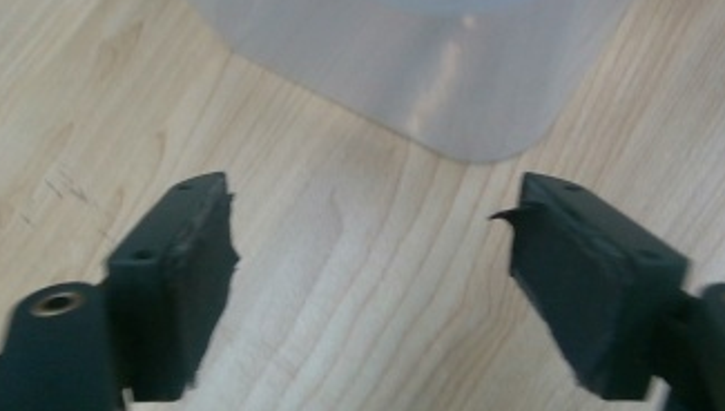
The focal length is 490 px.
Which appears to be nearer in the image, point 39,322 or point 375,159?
point 39,322

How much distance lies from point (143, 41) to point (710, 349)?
274mm

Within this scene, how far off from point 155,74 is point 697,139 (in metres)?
0.24

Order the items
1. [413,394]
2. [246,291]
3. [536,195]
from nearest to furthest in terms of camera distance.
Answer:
[536,195] < [413,394] < [246,291]

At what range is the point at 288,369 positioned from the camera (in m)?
0.18

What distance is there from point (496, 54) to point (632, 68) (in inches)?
3.32

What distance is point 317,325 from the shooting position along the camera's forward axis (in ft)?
0.59

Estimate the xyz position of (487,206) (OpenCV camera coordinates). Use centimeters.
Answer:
(4.5, 0.0, 17.8)

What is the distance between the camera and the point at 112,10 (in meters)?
0.27

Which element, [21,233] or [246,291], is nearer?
[246,291]

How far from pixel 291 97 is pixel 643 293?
0.17m

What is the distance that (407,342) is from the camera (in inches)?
6.67

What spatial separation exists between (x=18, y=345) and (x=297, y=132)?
0.16 meters

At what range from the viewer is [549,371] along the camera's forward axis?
0.15m

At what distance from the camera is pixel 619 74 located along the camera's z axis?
18.3 centimetres

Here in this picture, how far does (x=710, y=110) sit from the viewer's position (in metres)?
0.17

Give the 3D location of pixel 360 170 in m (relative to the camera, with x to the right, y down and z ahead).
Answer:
(-0.001, -0.014, 0.196)

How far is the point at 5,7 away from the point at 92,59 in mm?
101

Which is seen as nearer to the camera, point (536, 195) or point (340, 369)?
point (536, 195)

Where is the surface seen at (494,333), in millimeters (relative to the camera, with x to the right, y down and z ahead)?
(44, 43, 163)

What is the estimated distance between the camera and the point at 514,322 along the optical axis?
6.41 inches

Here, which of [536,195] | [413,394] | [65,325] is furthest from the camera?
[413,394]

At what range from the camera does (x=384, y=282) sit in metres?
0.18
